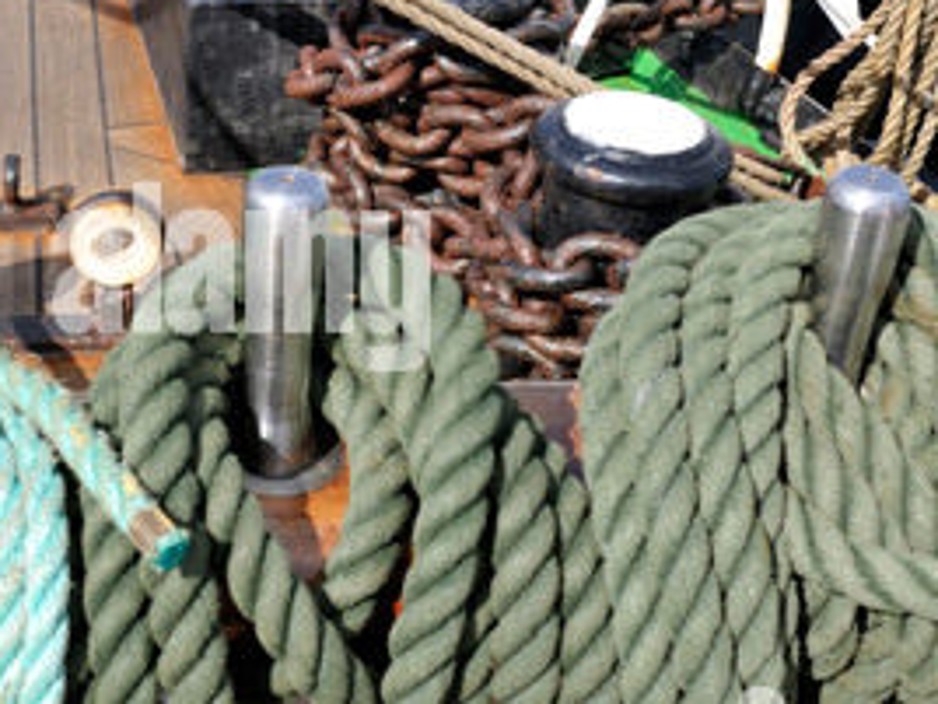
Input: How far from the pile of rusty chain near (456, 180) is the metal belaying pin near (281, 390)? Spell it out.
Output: sixty-six centimetres
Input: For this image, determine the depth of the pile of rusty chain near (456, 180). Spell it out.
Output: one hundred ninety-three centimetres
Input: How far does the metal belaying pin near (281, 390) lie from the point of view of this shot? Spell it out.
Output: one hundred thirty-one centimetres
